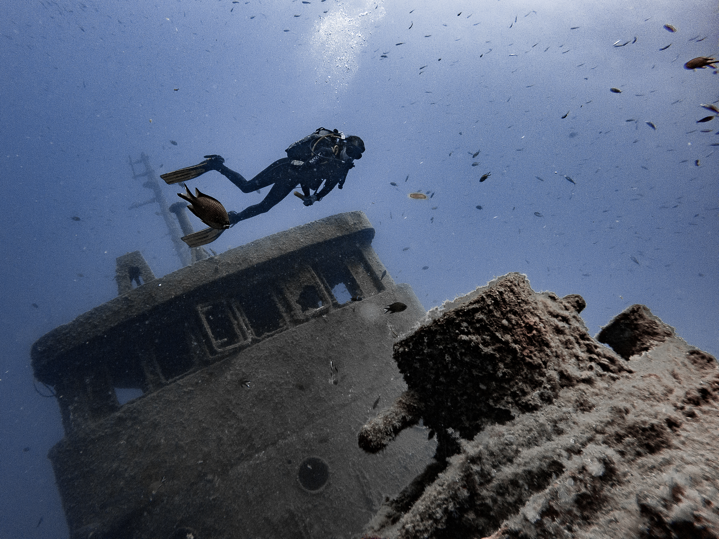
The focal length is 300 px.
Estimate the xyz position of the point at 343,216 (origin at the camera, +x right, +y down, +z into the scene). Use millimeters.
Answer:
(-444, -1484, 8375)

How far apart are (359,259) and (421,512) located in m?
7.41

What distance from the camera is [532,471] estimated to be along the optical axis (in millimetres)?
1286

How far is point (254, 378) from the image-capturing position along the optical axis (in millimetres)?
6359

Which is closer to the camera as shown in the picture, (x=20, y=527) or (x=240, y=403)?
(x=240, y=403)

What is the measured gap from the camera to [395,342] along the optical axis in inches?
80.4

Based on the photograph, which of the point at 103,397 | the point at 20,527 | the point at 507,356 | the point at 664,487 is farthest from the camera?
the point at 20,527

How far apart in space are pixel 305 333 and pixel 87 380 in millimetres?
4988

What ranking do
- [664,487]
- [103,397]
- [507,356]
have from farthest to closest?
1. [103,397]
2. [507,356]
3. [664,487]

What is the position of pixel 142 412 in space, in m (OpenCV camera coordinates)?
(-4.33, 2.85, 5.99)

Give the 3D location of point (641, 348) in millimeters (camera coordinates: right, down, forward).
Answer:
(1974, 554, 2102)

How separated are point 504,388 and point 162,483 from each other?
6689 millimetres

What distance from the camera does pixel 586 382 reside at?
1.66 m

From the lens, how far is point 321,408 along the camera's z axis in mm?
6434

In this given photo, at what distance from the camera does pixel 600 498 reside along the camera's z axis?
39.3 inches

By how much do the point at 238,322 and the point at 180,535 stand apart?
3.92 metres

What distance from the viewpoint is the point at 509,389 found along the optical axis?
1.66m

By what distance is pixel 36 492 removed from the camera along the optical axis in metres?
60.7

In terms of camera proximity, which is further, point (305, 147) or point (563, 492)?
point (305, 147)

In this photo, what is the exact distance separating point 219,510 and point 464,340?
6252mm

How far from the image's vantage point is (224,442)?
5840mm

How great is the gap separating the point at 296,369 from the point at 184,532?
3233 millimetres

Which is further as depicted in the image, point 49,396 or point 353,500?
point 49,396
